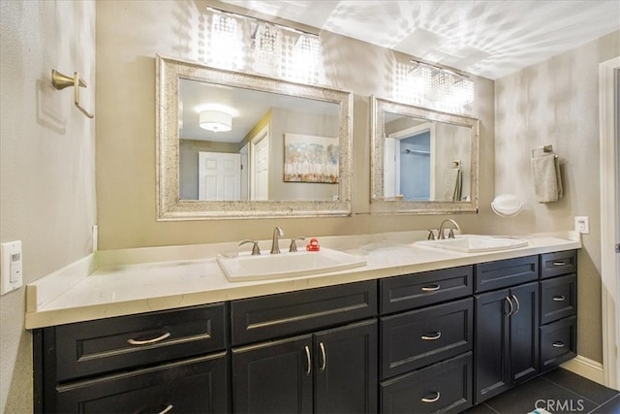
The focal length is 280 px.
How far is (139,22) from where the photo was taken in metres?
1.42

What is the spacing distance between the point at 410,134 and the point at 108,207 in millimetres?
2037

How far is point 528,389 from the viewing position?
1.83 m

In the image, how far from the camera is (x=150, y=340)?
0.90m

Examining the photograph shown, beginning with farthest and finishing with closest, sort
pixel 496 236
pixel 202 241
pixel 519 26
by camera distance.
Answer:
1. pixel 496 236
2. pixel 519 26
3. pixel 202 241

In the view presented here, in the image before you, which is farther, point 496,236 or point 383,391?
point 496,236

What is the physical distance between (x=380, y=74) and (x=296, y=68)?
2.22 ft

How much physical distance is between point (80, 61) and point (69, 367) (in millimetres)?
1142

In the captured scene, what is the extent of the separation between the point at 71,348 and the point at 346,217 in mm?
1508

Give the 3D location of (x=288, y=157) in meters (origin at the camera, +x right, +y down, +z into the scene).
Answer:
(-0.14, -0.31, 1.76)

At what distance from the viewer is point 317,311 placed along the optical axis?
1141 mm

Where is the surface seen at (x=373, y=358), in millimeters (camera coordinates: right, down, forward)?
(281, 669, 1248)

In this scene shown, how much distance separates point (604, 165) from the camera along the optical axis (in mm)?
1904

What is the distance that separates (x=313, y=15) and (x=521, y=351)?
7.98 feet

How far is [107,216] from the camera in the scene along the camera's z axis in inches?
54.1

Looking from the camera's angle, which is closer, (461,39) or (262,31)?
(262,31)

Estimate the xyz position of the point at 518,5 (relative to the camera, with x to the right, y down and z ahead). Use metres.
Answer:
(1.23, -1.19, 1.66)

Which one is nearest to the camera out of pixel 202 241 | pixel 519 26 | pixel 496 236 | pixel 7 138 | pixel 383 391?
pixel 7 138

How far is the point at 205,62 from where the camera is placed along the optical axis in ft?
5.09

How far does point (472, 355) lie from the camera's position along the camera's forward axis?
60.5 inches

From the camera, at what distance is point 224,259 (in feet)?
4.61

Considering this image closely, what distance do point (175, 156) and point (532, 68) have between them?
2831 mm

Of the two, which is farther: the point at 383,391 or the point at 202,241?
the point at 202,241
